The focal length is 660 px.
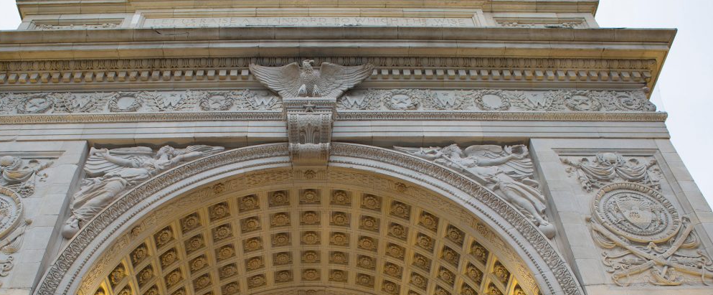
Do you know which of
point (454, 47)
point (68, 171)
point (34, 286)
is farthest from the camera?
point (454, 47)

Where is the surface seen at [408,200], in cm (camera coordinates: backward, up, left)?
(-1372, -110, -107)

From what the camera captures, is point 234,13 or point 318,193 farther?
point 234,13

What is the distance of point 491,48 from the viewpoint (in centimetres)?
1539

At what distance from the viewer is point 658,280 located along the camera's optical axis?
11345 millimetres

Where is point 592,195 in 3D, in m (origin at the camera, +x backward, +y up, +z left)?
(-12.85, -0.92, -4.52)

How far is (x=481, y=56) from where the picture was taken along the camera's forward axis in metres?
15.5

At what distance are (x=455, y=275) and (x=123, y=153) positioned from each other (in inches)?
298

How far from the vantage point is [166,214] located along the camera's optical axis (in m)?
12.9

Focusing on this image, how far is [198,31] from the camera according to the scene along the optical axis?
49.5ft

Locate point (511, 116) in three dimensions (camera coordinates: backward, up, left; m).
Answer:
(-14.52, 0.67, -3.35)

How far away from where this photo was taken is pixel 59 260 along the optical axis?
11191mm

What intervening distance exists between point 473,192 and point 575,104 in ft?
12.6

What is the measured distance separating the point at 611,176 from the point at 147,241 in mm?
9315

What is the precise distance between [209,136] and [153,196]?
1825 millimetres

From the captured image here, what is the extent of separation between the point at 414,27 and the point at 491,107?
262 cm

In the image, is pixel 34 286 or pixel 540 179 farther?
pixel 540 179

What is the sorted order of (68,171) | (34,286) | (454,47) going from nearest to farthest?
(34,286) < (68,171) < (454,47)

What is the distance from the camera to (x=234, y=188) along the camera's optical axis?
13605 mm

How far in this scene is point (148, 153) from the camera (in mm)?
13500

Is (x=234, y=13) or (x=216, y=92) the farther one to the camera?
(x=234, y=13)

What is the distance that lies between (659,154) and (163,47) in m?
11.0

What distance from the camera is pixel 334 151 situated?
44.8 ft
